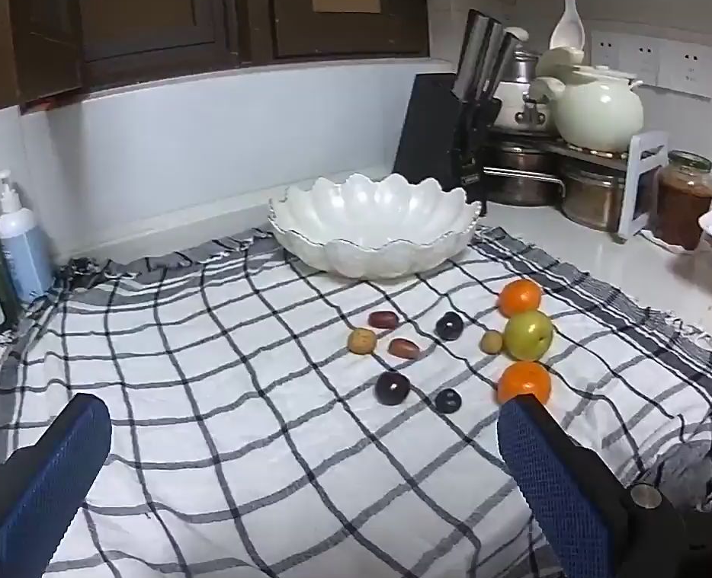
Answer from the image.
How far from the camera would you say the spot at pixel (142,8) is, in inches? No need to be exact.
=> 24 in
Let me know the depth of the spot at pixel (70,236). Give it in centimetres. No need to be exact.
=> 56 cm
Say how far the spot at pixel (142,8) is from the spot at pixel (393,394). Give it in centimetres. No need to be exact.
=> 71 cm
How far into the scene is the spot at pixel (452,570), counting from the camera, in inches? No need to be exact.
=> 10 in
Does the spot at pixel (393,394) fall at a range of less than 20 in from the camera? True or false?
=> True
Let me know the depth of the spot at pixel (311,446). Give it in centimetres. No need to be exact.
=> 34 cm
